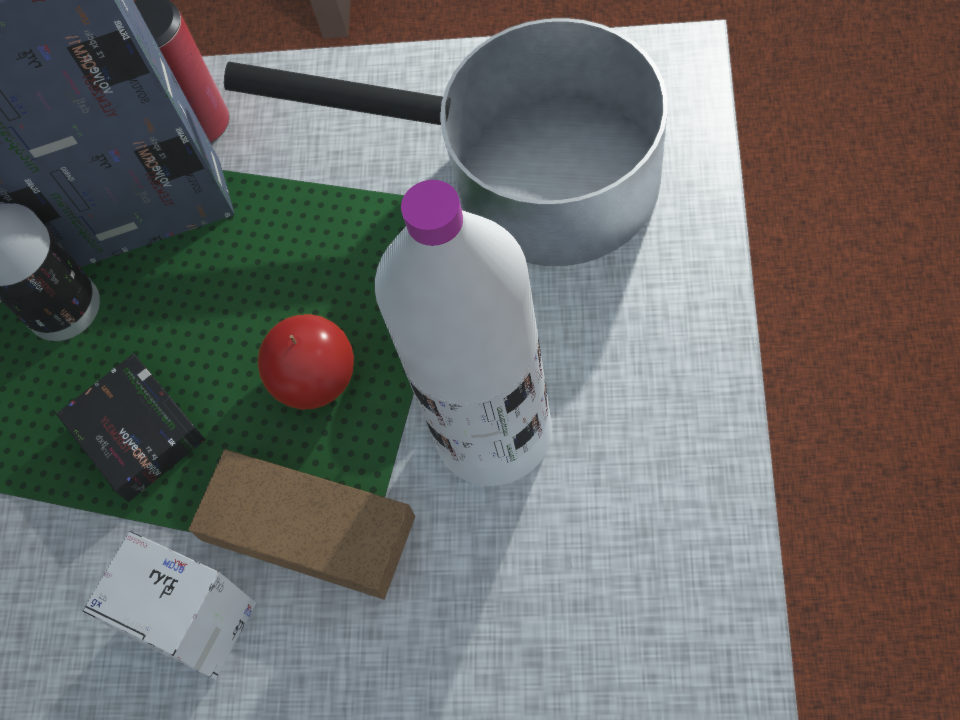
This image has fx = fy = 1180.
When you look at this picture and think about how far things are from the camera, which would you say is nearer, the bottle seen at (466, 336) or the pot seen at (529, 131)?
The bottle.

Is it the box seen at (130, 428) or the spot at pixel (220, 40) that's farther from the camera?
The spot at pixel (220, 40).

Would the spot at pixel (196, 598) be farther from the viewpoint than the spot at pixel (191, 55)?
No.

